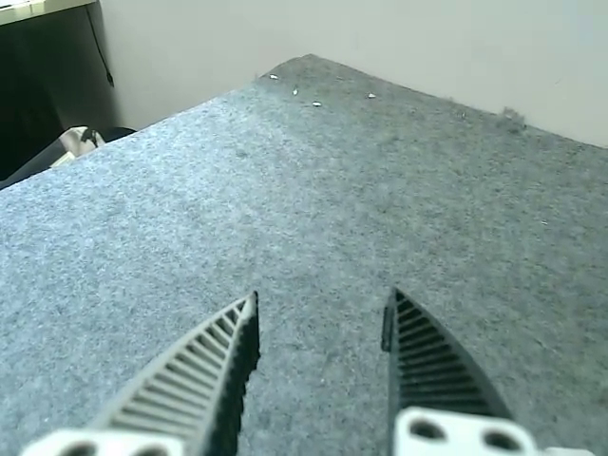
[INFO] pixel (86, 176) or pixel (605, 261) farther away: Pixel (86, 176).
[INFO] nearer item, pixel (9, 357) vs pixel (135, 416): Pixel (135, 416).
[INFO] estimated depth of pixel (464, 122): 45.3 centimetres.
[INFO] pixel (194, 64) depth from viewpoint: 82.5 centimetres.
[INFO] pixel (73, 320) depth (from camera): 27.6 centimetres.
